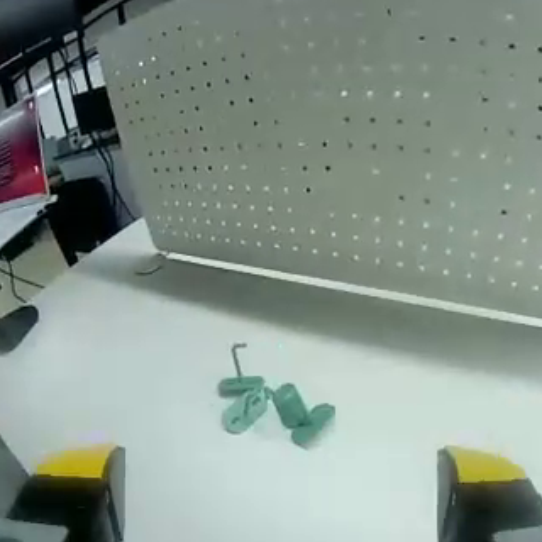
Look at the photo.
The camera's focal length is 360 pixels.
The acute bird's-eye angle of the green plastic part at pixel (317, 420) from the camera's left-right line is 40°.
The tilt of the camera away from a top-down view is 58°.
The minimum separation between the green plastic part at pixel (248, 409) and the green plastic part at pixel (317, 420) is 0.036 m.
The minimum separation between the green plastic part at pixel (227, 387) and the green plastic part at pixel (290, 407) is 0.019 m.
